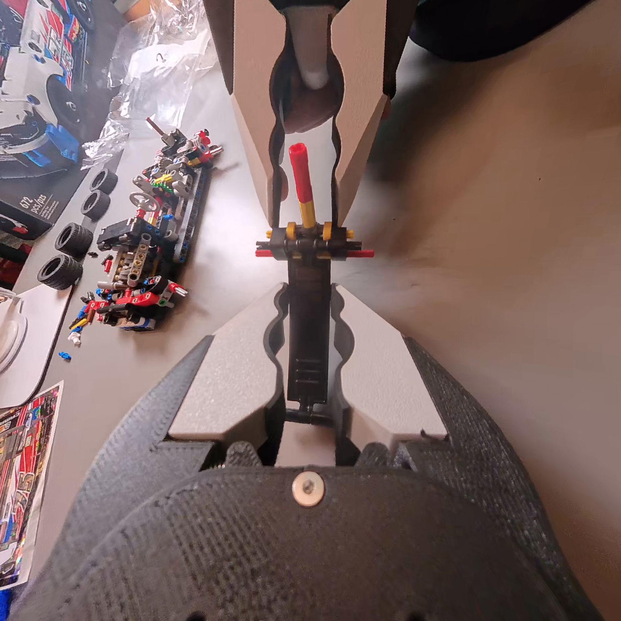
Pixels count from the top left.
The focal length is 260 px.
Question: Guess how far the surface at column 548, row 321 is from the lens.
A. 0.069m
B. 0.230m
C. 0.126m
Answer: C

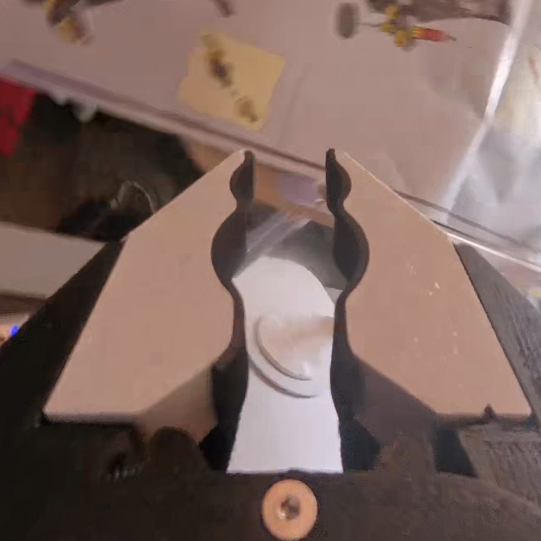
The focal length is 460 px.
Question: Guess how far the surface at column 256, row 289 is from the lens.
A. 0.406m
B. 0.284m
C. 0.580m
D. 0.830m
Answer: A

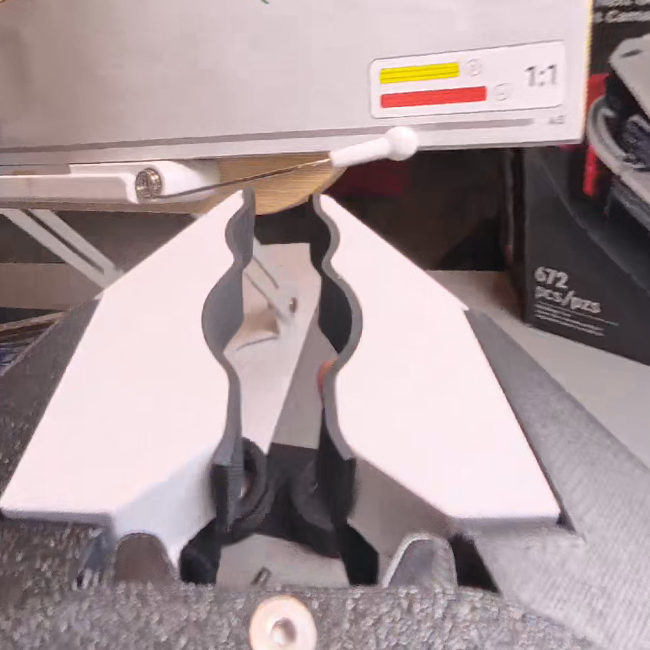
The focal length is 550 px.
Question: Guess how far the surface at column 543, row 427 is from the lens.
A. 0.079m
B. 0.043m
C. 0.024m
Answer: A

